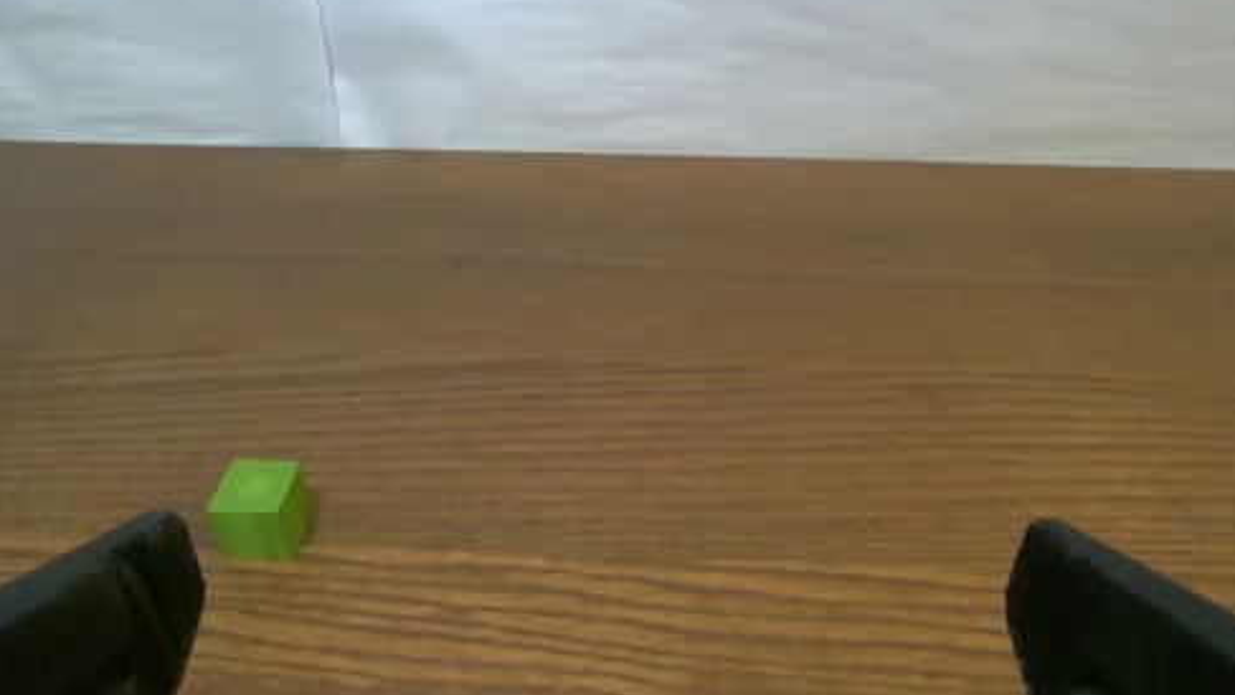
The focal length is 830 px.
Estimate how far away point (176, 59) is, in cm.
61.8
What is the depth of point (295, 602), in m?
0.294
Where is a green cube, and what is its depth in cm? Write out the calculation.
Location: (262, 503)
Edges: (209, 505), (310, 513)
Span in the image = √((310 − 209)² + (513 − 505)²) = 101 px
Actual span ≈ 3.6 cm
Depth = focal length × actual span / span in the image = 830 × 3.6 / 101 = 29.6 cm
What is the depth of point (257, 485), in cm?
30.5
